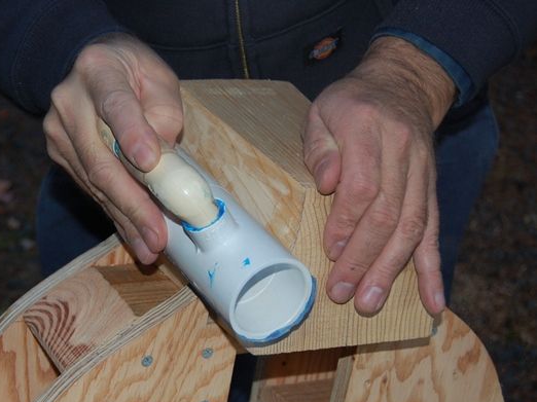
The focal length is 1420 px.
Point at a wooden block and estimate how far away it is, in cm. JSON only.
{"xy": [286, 202], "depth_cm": 88.3}
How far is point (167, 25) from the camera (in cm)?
117.0
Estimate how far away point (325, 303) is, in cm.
89.0
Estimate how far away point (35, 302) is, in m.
0.98
